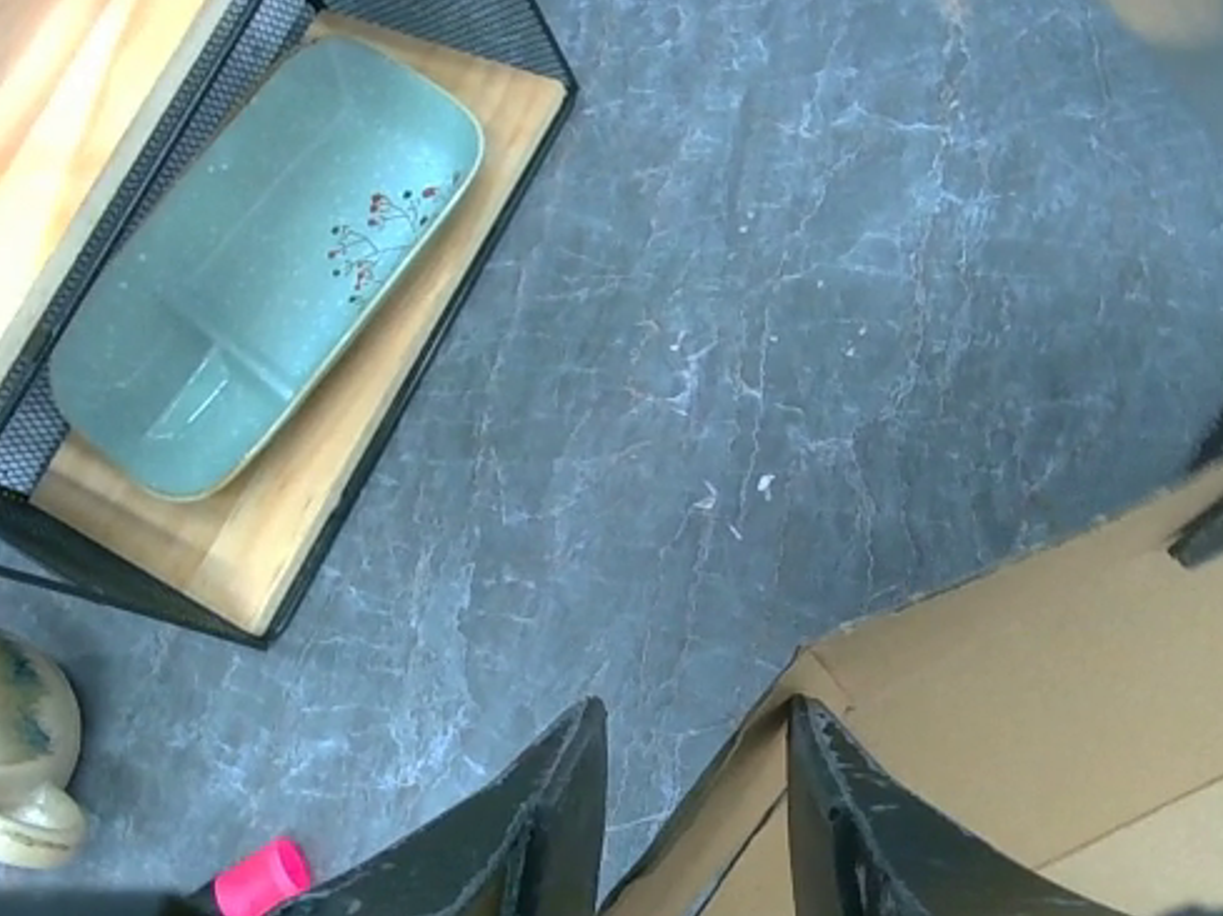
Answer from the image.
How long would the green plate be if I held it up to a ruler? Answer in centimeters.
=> Maybe 21.8 cm.
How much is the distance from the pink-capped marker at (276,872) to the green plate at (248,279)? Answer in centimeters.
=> Estimated: 26.4 cm.
